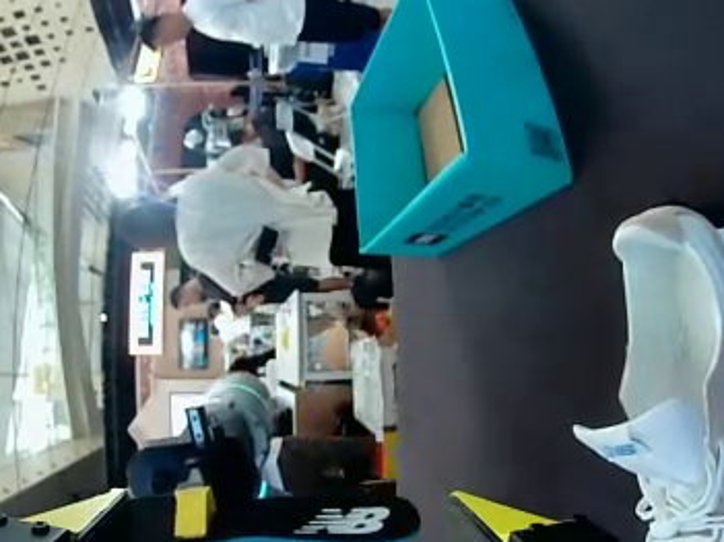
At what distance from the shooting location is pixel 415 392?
846 mm

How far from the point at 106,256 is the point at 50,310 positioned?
1467 millimetres

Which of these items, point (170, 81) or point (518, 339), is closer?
point (518, 339)

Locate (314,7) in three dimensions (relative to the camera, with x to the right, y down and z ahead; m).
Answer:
(-0.181, -1.385, 1.955)

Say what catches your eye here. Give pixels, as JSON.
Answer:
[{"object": "shoe", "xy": [692, 392]}]

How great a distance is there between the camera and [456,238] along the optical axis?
25.50 inches

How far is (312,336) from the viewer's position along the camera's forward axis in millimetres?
2945

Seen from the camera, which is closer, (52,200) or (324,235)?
(324,235)

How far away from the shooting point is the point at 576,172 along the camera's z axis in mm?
430

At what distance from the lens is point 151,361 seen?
6.87 metres

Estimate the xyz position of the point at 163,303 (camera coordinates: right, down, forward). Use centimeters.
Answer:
(-344.5, 51.3, 703.2)

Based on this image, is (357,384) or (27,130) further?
(27,130)

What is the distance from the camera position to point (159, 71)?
5609 millimetres

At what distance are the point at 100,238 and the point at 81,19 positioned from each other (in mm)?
3823

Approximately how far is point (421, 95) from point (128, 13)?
7.06m

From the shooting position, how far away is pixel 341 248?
173.7 cm

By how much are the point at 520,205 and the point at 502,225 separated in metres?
0.07

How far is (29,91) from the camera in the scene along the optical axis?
4843 mm
